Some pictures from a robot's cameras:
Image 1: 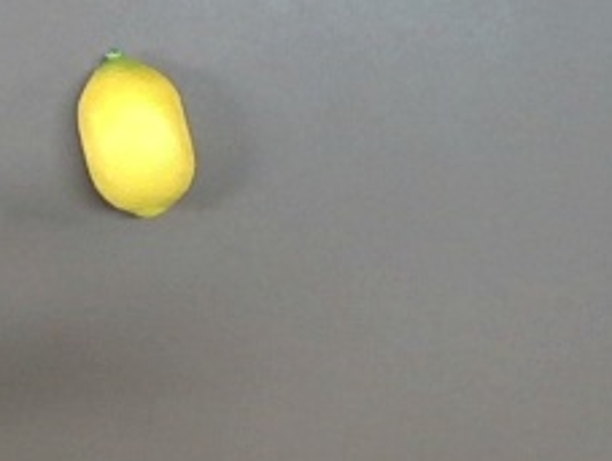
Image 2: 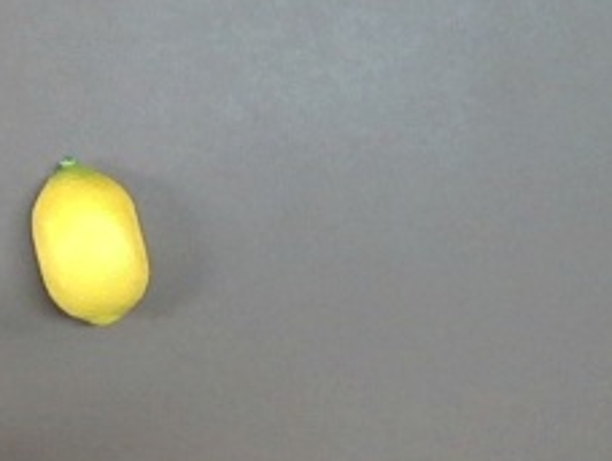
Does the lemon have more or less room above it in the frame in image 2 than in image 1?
more
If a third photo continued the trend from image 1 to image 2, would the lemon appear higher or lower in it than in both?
lower
